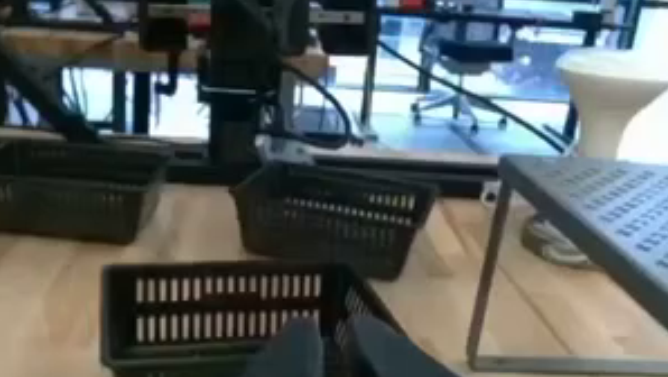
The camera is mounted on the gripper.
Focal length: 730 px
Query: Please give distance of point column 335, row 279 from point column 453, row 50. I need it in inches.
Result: 142.3 in
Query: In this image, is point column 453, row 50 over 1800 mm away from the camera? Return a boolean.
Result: true
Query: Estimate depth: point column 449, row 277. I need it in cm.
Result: 59.7 cm
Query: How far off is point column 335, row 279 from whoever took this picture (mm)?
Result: 472 mm
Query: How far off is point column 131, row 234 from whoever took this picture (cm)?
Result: 58.6 cm
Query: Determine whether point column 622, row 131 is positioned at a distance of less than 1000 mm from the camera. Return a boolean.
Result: true
